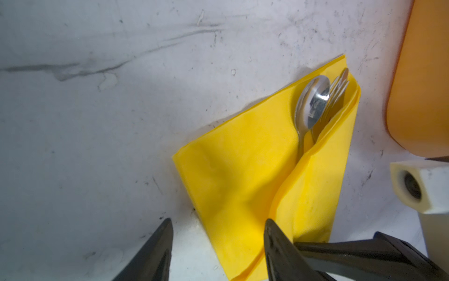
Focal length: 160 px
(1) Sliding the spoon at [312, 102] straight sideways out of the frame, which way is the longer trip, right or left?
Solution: left
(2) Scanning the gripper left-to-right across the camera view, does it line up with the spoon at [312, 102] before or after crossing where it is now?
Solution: after
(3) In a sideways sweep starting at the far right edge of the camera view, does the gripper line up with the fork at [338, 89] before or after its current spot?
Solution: before
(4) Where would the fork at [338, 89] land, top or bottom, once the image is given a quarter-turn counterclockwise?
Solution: top
